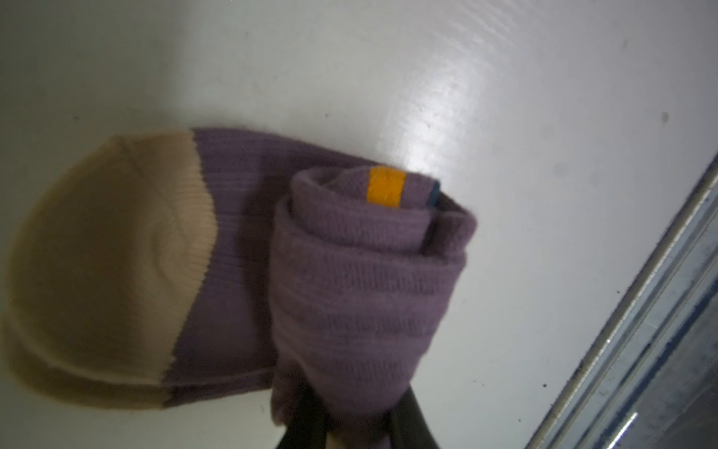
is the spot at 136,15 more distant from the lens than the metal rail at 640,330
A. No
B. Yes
A
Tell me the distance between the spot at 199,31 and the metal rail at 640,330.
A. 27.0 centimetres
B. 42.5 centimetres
A
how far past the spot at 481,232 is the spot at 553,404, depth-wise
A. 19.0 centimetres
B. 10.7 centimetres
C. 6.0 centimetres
C
